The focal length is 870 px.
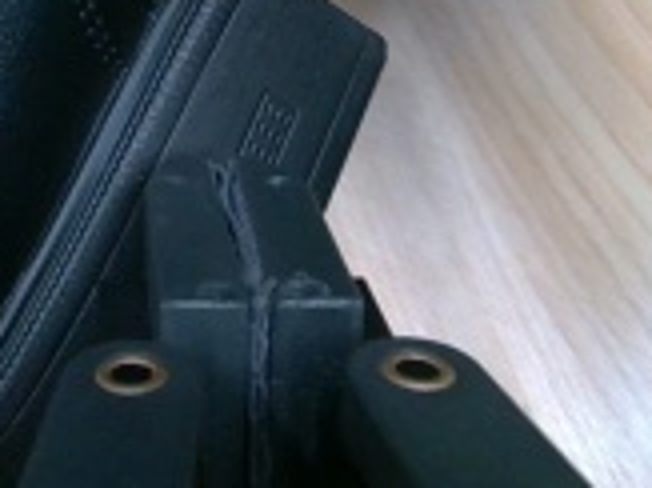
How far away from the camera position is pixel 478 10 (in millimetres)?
195

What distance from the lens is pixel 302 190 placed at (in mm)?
99

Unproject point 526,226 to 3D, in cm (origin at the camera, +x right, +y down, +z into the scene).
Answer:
(4.0, -0.4, 19.3)

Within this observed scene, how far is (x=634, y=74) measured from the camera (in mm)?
199

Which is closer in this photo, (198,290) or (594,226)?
(198,290)

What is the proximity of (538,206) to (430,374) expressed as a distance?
123 millimetres

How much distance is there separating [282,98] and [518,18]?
10.1 centimetres

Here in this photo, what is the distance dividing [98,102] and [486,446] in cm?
6.0

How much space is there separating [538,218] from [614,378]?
35 mm

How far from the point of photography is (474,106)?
19.3 centimetres

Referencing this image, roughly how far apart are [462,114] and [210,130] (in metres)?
0.10

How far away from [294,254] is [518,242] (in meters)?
0.11

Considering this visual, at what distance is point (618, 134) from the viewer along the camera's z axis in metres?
0.20

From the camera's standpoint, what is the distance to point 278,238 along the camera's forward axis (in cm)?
8.8

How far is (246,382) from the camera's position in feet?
0.27

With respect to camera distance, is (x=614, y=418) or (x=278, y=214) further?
(x=614, y=418)

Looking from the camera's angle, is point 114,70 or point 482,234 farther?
point 482,234

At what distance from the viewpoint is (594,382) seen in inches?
7.56

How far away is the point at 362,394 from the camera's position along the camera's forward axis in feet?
0.24

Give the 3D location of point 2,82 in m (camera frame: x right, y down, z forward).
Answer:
(-0.036, -0.018, 0.091)

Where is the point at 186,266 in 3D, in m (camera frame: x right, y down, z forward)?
(-0.013, 0.002, 0.083)
